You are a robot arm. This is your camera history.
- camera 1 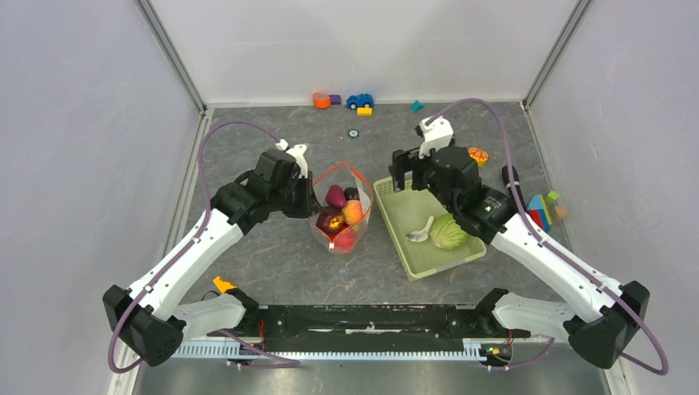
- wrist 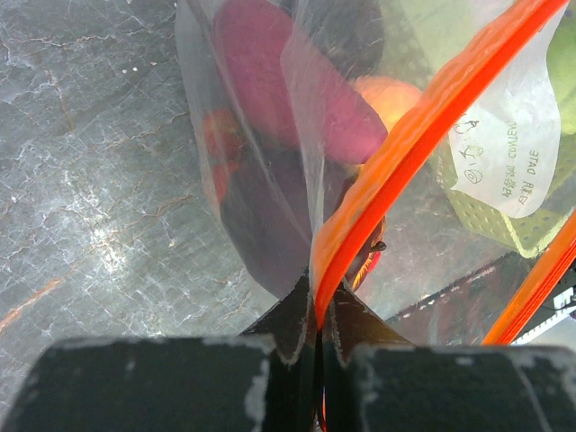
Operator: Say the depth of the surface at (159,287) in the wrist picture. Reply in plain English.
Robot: I'd estimate 12.7 in.
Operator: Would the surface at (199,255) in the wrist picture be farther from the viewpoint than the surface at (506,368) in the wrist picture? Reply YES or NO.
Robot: YES
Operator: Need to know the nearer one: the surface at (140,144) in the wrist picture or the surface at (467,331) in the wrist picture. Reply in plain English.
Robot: Closer: the surface at (140,144) in the wrist picture
